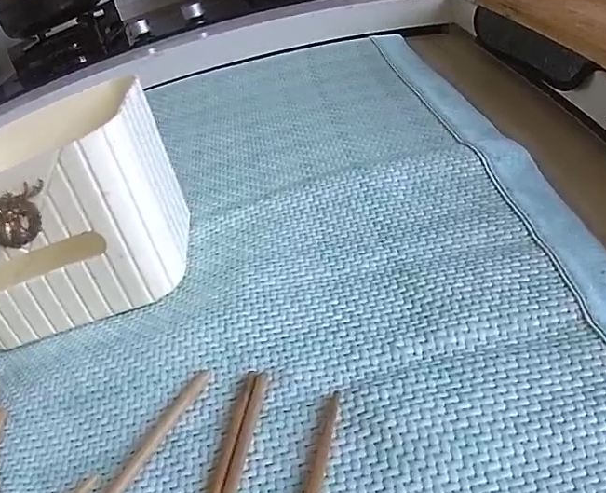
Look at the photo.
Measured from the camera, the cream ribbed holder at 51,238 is 334mm away.
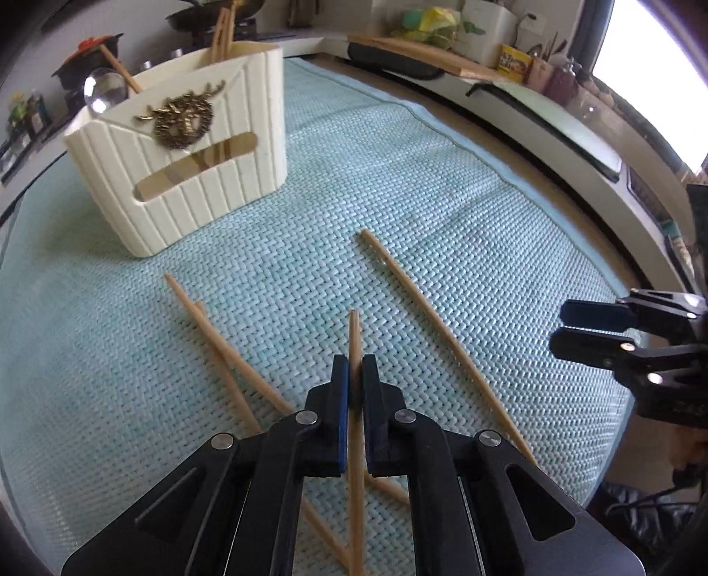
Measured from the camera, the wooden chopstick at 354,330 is 139mm away.
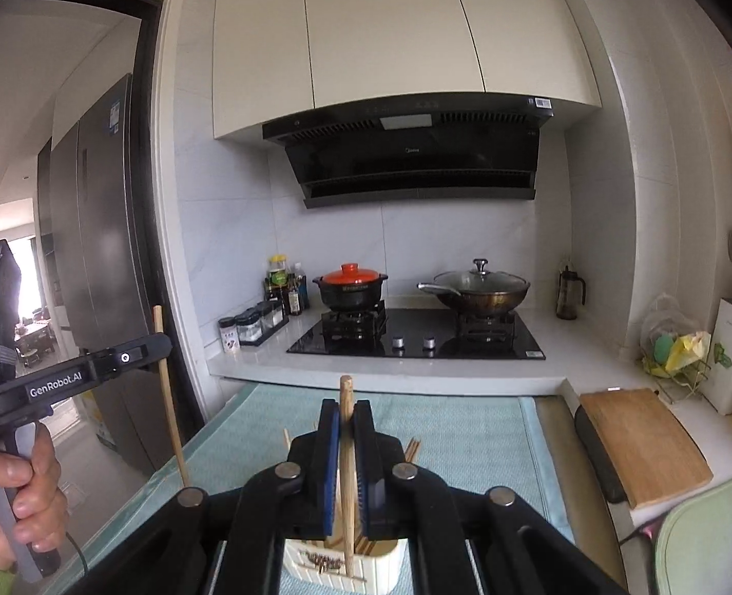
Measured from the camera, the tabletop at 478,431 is 604mm away.
